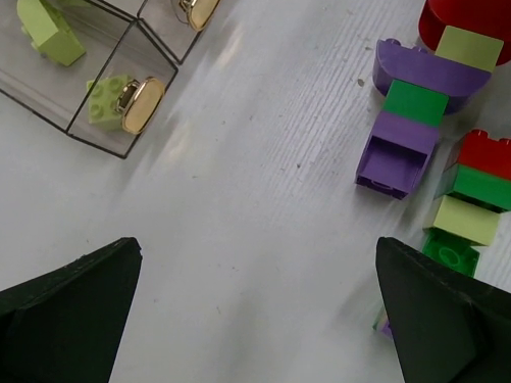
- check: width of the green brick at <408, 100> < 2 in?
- yep
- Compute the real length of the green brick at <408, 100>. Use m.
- 0.031 m
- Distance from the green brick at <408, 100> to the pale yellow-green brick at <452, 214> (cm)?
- 6.8 cm
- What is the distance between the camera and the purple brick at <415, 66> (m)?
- 0.219 m
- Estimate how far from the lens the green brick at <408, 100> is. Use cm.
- 21.8 cm
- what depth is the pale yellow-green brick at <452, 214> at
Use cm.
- 22.1 cm
